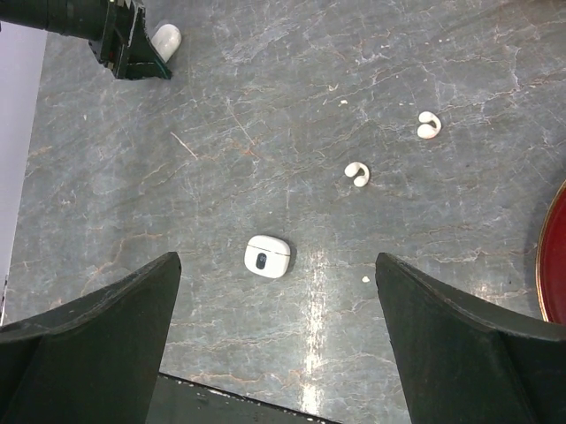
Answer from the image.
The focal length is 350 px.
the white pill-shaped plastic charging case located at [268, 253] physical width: 0.052 metres
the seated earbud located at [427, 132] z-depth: 0.351 metres
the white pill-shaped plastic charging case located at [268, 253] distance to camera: 0.388 metres
